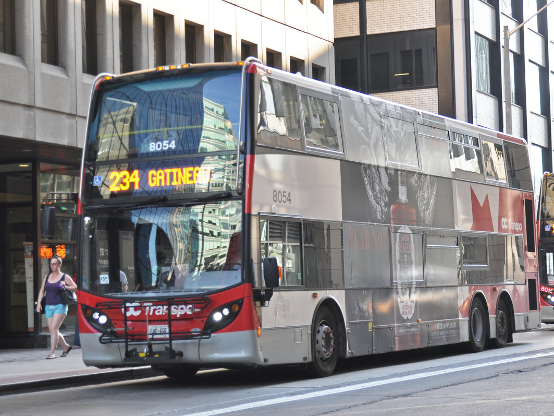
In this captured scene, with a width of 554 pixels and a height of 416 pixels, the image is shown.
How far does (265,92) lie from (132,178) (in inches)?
80.1

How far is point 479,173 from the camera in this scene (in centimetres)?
1827

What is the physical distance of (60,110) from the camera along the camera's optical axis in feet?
63.8

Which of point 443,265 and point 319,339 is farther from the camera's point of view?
point 443,265

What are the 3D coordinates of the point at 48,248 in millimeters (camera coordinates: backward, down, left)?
(-21206, 912, 5120)

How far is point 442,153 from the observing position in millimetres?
17021

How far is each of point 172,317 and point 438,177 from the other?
6.77 meters

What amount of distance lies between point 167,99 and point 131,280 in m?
2.36

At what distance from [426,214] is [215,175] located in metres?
5.50

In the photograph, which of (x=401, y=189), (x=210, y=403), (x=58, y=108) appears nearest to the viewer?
(x=210, y=403)

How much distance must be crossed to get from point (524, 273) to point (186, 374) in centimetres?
887

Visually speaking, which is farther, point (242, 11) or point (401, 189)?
point (242, 11)

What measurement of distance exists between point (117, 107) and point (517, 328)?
34.8ft

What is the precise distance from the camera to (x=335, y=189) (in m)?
13.6

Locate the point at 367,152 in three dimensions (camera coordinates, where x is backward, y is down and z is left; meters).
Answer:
(-14.53, -0.86, -1.40)

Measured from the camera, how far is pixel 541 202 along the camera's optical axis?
2516 centimetres

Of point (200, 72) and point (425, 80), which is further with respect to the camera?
point (425, 80)

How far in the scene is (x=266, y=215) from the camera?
471 inches

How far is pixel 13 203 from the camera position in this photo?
21052mm

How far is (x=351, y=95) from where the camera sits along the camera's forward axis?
47.4 feet

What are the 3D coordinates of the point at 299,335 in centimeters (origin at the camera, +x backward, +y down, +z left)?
(-1251, 168, -30)

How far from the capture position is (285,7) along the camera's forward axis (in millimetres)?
26781

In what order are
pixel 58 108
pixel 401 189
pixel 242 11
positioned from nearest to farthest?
pixel 401 189 < pixel 58 108 < pixel 242 11
